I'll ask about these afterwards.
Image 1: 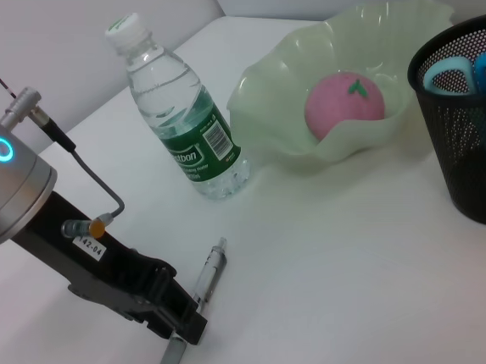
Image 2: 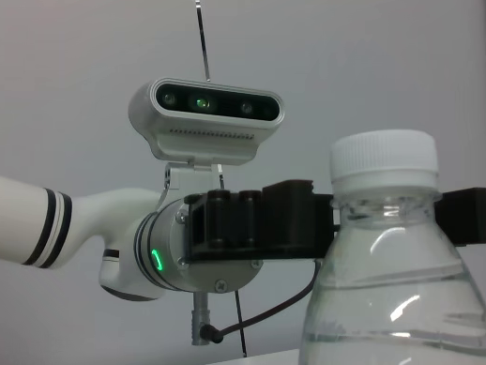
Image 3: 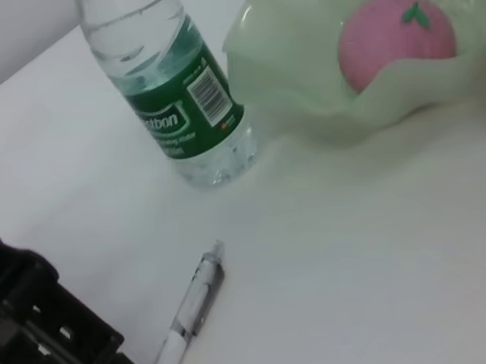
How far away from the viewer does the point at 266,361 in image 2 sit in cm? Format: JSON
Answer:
{"answer_cm": 71.6}
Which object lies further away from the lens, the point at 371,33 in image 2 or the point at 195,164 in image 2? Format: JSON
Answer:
{"answer": "point at 371,33 in image 2"}
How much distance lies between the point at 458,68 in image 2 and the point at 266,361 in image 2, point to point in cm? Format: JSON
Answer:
{"answer_cm": 44.1}
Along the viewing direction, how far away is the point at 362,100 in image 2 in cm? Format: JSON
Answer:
{"answer_cm": 72.0}
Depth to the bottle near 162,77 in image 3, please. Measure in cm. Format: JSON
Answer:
{"answer_cm": 43.6}
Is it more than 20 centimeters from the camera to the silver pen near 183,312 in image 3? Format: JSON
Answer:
{"answer": true}
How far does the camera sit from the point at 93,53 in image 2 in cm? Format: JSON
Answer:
{"answer_cm": 68.4}
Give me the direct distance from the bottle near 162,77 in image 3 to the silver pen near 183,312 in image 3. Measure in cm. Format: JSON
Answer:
{"answer_cm": 13.2}
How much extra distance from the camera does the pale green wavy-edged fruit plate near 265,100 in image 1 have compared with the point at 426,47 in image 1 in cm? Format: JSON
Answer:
{"answer_cm": 19.9}
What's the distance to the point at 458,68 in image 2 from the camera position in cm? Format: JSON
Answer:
{"answer_cm": 72.3}
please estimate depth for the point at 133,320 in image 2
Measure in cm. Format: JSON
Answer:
{"answer_cm": 73.1}
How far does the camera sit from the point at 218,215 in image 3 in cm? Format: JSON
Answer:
{"answer_cm": 46.2}
